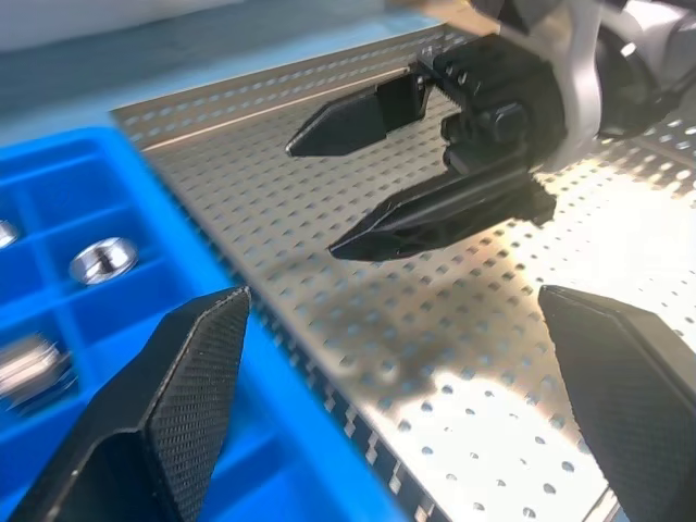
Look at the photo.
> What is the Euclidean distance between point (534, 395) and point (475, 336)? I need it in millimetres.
Approx. 43 mm
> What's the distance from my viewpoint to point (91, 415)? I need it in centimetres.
Approx. 5.9 cm
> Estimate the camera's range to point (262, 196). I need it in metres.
Approx. 0.336 m
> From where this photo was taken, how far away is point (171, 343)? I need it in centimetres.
Approx. 7.1 cm
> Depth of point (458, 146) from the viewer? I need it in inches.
Approx. 7.5 in
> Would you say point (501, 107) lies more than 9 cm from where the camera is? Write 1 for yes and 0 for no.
1
